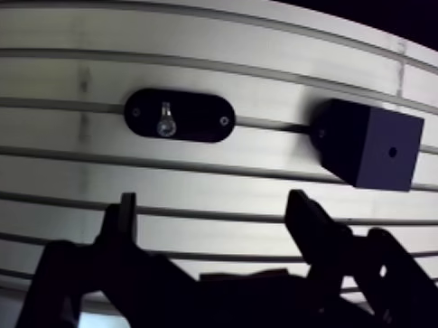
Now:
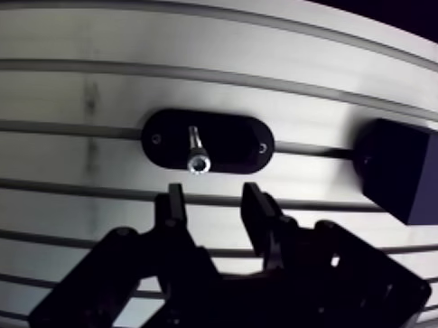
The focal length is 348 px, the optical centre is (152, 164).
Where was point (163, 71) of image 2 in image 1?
[144, 58]
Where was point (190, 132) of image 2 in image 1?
[163, 107]
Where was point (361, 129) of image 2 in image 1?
[317, 107]
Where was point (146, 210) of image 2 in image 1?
[128, 174]
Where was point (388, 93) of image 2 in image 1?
[342, 77]
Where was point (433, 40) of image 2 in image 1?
[387, 30]
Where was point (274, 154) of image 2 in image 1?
[236, 127]
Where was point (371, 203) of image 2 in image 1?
[330, 174]
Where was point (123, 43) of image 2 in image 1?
[111, 36]
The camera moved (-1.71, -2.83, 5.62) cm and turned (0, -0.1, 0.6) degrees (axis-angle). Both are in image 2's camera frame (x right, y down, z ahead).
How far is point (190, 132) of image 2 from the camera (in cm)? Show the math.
In image 1: (163, 107)
Lens distortion: small
With the camera's turn undone = (163, 107) rotated by (0, 0.1, -0.6) degrees = (163, 107)
Parallax in x = 163 - 190 = -27 px
Pixels from centre = 163 - 152 = 11 px
Depth = (focal length * move right - pixels from centre * move ahead) / parallax = (348 * (-1.71) - 11 * 5.62) / (-27) = (-595.08 - 61.82) / (-27) = -656.9 / (-27) = 24.3 cm
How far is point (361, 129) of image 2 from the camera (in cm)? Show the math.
In image 1: (317, 107)
Lens distortion: too large to triangulate
Depth: about 26.8 cm
